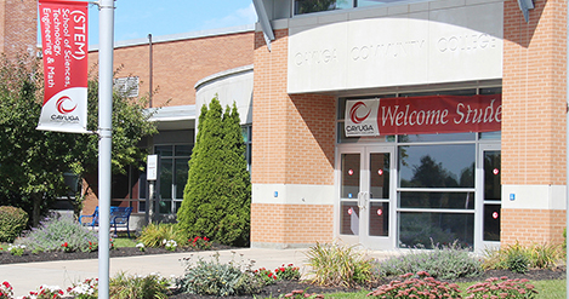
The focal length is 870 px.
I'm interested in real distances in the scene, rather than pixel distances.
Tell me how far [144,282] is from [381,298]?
3.36 metres

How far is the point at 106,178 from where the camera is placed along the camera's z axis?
430 inches

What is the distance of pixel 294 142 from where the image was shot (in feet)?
71.7

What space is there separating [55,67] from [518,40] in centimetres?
1046

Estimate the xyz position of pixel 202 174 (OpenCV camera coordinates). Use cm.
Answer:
(-222, 69, 2328)

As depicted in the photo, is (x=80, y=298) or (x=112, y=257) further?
(x=112, y=257)

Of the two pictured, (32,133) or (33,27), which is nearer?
(32,133)

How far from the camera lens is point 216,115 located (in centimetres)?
2376

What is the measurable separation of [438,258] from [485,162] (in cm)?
544

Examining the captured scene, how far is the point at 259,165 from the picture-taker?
73.0 ft

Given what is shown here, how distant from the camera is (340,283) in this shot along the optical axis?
13602 millimetres

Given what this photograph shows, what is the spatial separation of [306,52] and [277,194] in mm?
3621

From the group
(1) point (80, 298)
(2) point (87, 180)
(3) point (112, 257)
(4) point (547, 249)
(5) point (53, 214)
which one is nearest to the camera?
(1) point (80, 298)

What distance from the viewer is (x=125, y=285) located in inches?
471

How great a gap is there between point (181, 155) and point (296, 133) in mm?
13963

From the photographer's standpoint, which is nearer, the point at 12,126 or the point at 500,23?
the point at 500,23

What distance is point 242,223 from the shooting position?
23.1 metres

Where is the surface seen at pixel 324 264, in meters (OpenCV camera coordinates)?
(0.63, 1.82, 13.74)

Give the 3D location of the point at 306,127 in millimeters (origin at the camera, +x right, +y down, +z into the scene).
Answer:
(548, -553, 22004)

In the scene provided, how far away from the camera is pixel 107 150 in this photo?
425 inches

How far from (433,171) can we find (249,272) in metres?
8.54

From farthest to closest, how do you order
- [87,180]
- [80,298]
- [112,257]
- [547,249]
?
1. [87,180]
2. [112,257]
3. [547,249]
4. [80,298]

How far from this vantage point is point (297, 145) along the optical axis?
2193 cm
